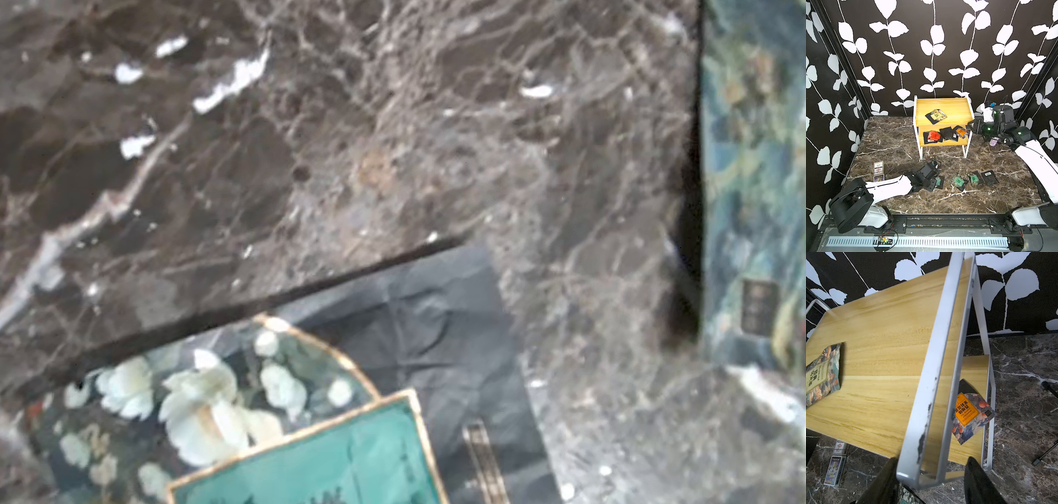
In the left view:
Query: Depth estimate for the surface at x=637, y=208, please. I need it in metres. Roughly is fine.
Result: roughly 0.15 m
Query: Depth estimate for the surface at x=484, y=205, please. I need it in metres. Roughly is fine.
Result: roughly 0.14 m
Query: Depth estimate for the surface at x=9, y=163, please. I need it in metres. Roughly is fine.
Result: roughly 0.10 m
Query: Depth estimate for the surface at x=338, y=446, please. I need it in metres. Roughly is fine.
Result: roughly 0.11 m
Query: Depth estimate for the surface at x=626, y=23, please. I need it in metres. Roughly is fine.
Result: roughly 0.15 m
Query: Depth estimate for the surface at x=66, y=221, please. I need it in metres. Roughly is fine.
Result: roughly 0.11 m
